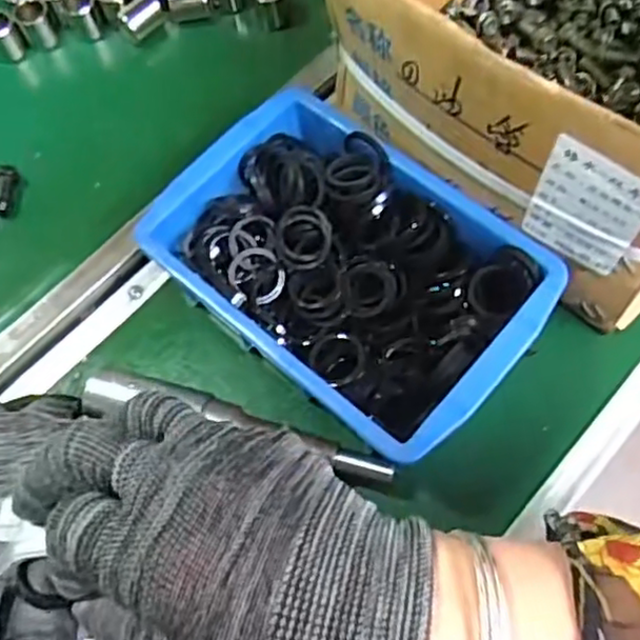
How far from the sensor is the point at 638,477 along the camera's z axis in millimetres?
1094

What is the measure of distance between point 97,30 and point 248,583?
45.5cm

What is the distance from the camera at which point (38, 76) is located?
532mm

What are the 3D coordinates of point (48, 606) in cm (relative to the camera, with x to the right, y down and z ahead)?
(-9.2, 9.8, 24.4)

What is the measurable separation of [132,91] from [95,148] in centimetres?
6.1

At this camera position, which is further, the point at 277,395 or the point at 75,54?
the point at 75,54

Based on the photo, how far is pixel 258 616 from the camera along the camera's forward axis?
0.196m

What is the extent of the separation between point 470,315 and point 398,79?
127 mm

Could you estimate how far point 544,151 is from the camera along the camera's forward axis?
1.041ft

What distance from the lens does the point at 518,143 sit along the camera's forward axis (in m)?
0.326

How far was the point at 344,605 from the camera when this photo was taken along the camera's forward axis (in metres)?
0.203

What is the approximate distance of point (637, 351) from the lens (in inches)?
16.00

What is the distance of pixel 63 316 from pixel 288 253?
0.145m

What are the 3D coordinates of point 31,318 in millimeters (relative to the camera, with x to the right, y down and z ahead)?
(-172, -1, 425)

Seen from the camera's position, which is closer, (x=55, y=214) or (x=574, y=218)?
(x=574, y=218)

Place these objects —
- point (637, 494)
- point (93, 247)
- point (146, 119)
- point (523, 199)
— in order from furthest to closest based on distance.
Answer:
point (637, 494), point (146, 119), point (93, 247), point (523, 199)

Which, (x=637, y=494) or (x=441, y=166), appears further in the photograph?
(x=637, y=494)

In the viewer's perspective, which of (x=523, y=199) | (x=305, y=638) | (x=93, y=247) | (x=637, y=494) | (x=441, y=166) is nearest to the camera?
(x=305, y=638)

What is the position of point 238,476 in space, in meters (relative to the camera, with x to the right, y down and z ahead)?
(-0.024, 0.047, 0.213)

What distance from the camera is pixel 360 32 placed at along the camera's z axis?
35.7cm

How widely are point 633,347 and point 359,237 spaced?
0.170 meters

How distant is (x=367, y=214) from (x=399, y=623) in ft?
0.795

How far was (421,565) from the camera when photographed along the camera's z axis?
216 millimetres
